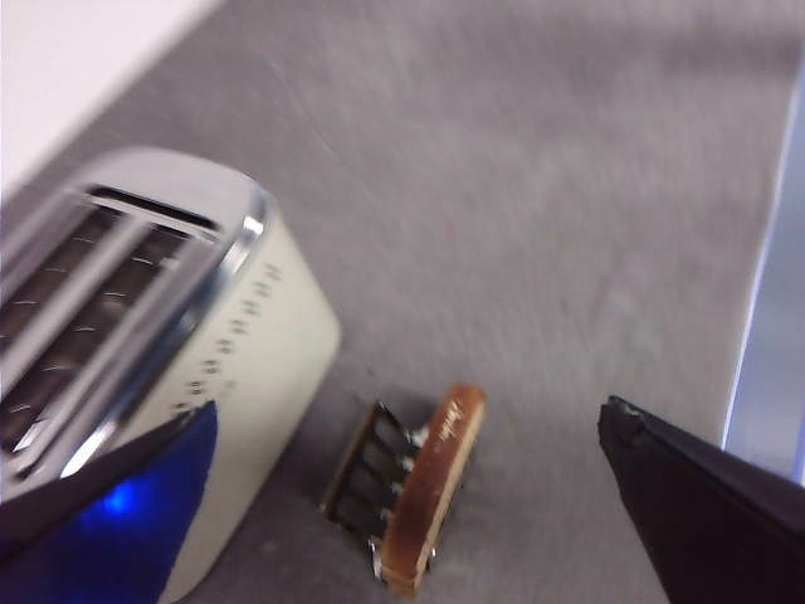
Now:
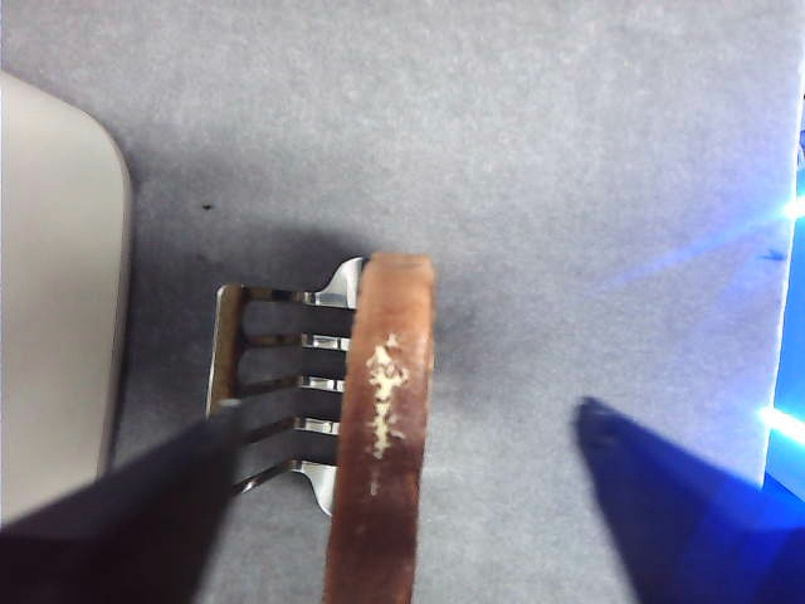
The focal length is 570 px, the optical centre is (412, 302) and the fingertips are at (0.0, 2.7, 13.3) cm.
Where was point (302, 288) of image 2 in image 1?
[407, 423]
